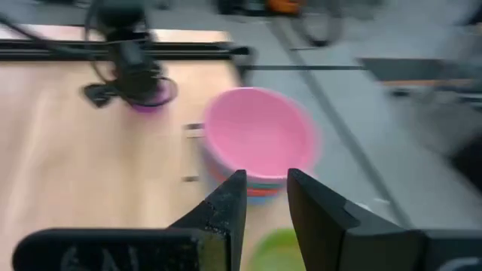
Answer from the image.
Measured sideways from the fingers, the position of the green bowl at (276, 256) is 0.035 meters to the right.
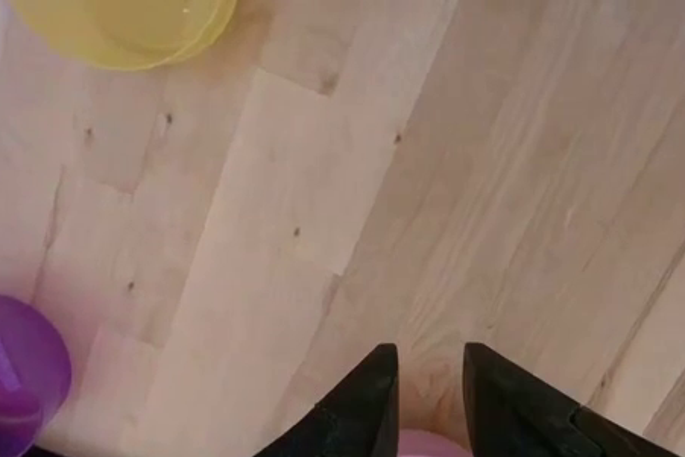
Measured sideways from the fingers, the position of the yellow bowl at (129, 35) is 0.161 meters to the left.
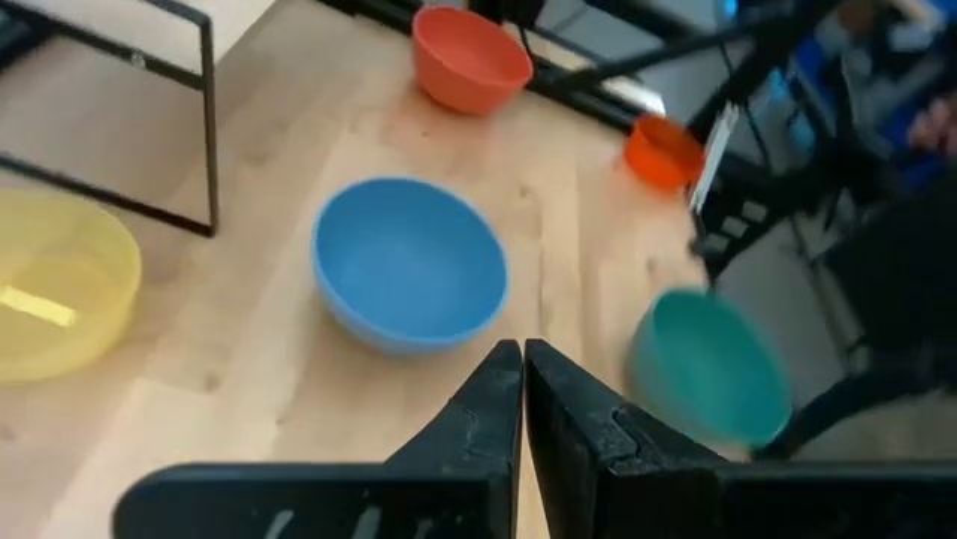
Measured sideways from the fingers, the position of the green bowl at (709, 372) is 0.216 meters to the right.
